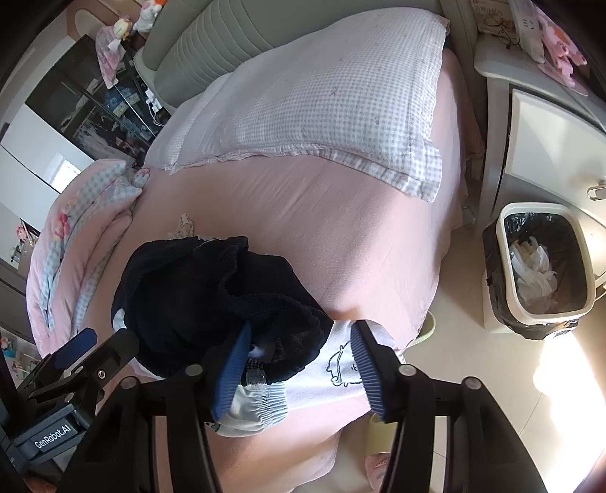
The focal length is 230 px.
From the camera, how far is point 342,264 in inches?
7.26

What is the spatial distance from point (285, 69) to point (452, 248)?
56.7cm

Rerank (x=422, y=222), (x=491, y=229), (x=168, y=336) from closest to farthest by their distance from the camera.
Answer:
(x=168, y=336), (x=422, y=222), (x=491, y=229)

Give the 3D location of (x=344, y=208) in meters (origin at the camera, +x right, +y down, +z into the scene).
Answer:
(0.036, -0.048, 0.202)

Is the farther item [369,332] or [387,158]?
[387,158]

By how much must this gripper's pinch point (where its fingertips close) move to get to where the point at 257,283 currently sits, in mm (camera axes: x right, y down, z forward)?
(-28, -24, 7)

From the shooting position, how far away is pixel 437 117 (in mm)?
209

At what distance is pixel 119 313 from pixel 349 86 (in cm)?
32.5

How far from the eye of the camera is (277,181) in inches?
10.61

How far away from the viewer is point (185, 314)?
0.433 feet

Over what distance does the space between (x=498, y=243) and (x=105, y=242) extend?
1.077m

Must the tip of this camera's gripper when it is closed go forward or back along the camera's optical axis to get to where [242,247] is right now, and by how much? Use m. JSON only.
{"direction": "forward", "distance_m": 0.031}

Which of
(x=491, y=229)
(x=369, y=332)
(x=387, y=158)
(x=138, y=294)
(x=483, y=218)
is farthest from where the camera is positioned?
(x=483, y=218)

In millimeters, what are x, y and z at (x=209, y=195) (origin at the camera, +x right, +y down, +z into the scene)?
(-160, -114, 364)

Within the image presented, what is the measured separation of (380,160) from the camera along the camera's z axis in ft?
0.607

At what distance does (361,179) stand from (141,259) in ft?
0.699

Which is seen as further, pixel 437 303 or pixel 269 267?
pixel 437 303

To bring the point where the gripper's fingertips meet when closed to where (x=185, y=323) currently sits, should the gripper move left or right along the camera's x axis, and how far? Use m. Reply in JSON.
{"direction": "left", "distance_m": 0.075}

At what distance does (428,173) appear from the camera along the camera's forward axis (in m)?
0.172

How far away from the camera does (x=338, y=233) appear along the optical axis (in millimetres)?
195

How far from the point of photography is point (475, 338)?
0.424m

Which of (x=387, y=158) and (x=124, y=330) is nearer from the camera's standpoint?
(x=124, y=330)

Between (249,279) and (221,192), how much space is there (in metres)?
0.256

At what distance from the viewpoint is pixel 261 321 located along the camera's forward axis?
11.5cm

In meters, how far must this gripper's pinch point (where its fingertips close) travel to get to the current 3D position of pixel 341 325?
0.038

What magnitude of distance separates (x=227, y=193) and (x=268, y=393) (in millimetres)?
291

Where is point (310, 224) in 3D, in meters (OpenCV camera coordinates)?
(0.006, -0.035, 0.213)
